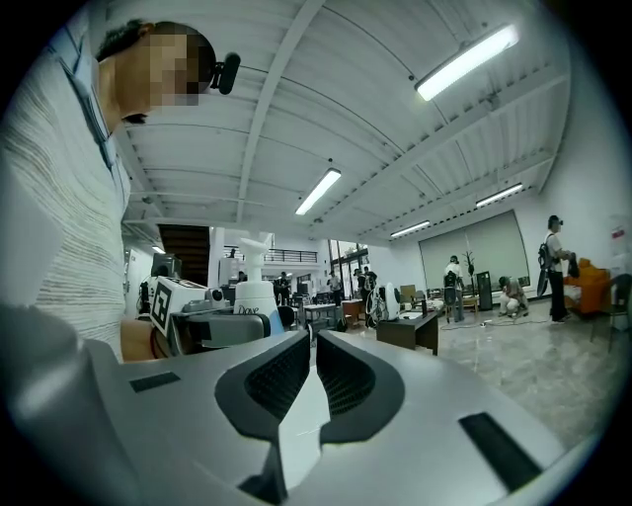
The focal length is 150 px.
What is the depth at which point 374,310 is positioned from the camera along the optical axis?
1.540 metres

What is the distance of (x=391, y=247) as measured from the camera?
5200mm

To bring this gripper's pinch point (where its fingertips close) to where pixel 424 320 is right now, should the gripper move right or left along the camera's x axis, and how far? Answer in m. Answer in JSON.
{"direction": "right", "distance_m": 1.235}

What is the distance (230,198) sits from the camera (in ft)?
7.429

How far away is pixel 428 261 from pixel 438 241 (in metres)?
0.782

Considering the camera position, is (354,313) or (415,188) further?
(354,313)

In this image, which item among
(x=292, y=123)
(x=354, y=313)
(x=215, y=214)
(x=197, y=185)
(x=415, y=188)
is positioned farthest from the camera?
(x=354, y=313)

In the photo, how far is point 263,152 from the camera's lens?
169.3 centimetres

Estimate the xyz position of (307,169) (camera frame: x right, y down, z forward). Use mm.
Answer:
(-53, -1335, 2076)

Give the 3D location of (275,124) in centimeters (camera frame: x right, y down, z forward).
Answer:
(-40.3, -148.8, 131.2)

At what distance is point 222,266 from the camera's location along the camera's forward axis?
402.5cm

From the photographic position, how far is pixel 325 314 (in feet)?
12.741

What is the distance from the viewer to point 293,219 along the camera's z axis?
3.702 m

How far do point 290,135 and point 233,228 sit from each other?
2.467 meters

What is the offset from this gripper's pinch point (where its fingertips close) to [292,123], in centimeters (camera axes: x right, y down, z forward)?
(-19.7, -155.2, 121.9)

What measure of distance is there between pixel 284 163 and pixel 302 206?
2.495 feet

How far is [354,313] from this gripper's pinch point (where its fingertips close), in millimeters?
4404

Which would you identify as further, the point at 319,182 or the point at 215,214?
the point at 215,214

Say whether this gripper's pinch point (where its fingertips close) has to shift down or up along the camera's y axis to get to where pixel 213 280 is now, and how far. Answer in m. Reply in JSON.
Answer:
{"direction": "down", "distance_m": 0.496}

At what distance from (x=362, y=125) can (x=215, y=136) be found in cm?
174.9

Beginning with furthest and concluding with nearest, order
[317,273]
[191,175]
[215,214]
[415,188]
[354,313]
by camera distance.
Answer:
[317,273]
[354,313]
[215,214]
[415,188]
[191,175]

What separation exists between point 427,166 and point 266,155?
101.17 inches

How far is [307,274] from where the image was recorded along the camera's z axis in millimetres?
4919

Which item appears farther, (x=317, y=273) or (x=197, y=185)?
(x=317, y=273)

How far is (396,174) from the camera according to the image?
1.913m

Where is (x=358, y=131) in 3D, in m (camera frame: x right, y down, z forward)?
(0.582, -1.522, 1.449)

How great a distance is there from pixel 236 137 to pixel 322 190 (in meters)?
1.348
